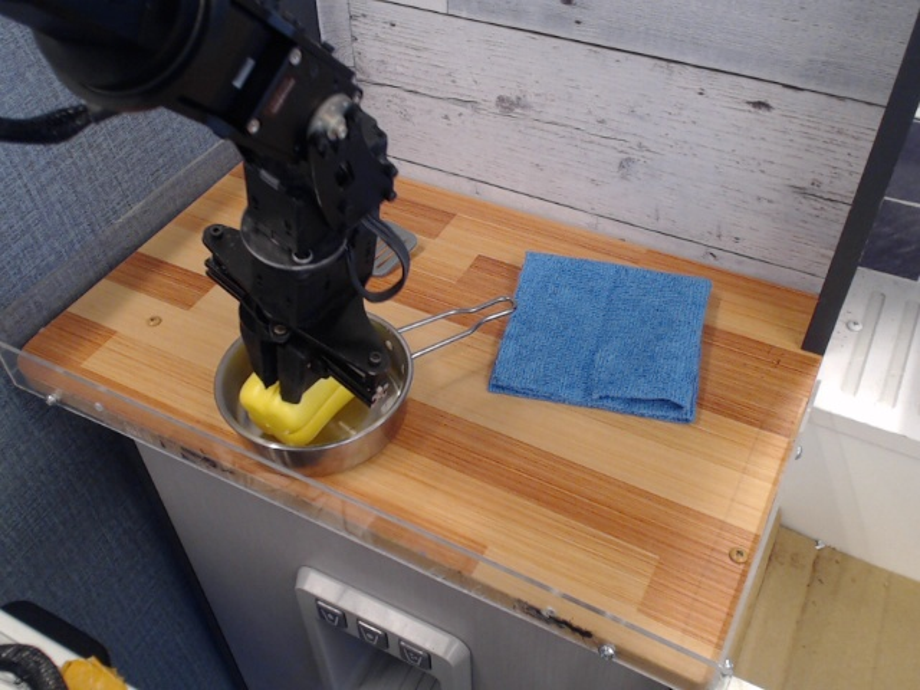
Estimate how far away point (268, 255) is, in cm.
32.0
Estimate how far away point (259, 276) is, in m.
0.351
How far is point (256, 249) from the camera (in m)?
0.321
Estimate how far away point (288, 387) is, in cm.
39.9
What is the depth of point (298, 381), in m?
0.384
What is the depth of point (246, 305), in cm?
37.8
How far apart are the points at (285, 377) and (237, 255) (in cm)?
5.8
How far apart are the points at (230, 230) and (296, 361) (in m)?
0.065
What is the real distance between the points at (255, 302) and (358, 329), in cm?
5.1
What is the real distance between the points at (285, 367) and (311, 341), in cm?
2.2
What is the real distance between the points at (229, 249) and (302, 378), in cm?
6.4
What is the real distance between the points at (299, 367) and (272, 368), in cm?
4.8
